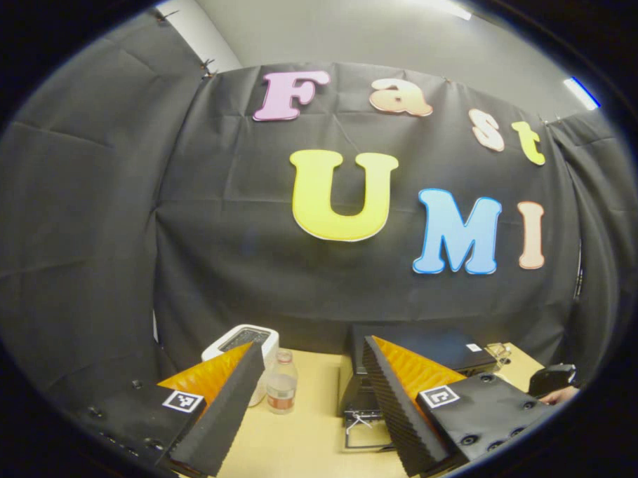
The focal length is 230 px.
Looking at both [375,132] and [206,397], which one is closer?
[206,397]

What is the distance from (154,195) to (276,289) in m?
0.627

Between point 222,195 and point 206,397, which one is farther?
point 222,195

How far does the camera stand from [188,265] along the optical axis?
0.737 m

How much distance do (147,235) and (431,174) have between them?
1062 millimetres

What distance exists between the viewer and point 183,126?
0.741 meters

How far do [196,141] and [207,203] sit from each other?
1.074 ft

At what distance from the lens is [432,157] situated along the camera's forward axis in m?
0.691

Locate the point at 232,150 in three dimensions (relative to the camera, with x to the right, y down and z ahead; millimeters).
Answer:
(-323, -386, 747)

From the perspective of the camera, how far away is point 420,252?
27.20 inches

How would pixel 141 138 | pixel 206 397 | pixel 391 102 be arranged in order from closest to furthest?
pixel 206 397 < pixel 141 138 < pixel 391 102

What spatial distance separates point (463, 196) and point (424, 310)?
0.486 metres

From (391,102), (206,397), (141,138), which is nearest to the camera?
(206,397)

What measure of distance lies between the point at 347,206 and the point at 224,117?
67.5 cm

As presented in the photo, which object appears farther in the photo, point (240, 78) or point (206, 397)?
point (240, 78)

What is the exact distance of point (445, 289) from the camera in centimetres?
68.3

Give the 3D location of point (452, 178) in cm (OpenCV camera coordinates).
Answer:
(48.7, -25.0, 68.6)

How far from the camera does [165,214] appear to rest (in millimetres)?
730

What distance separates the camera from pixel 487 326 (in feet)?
2.188

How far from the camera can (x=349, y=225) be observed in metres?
0.695

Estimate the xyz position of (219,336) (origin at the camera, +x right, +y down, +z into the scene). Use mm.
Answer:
(-389, 440, 746)

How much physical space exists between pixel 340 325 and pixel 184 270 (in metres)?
0.619

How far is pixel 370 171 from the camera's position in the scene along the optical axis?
0.697m
